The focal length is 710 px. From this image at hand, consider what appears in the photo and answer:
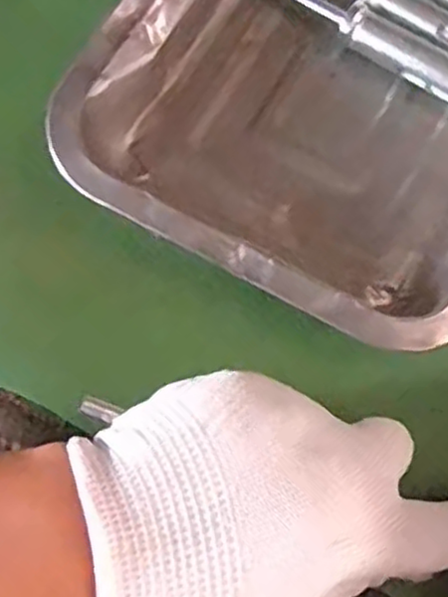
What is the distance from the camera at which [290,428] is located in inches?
8.60

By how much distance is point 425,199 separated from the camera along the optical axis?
306 mm

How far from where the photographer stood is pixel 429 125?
12.57 inches

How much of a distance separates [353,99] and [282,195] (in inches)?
2.42

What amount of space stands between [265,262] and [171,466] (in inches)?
3.68

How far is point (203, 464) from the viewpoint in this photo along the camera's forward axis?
21.1 centimetres

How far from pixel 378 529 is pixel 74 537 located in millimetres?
92

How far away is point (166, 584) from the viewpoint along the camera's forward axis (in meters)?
0.20

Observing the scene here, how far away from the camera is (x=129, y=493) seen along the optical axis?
20.7 cm

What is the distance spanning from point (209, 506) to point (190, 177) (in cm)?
15.6

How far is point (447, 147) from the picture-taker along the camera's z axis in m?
0.31

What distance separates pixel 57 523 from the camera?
8.19 inches

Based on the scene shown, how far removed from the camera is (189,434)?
0.706 ft

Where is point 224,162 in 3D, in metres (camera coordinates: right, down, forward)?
(0.001, -0.059, 0.314)

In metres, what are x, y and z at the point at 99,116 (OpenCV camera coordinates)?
(-0.050, -0.074, 0.301)

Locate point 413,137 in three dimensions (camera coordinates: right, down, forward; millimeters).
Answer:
(87, -73, 319)
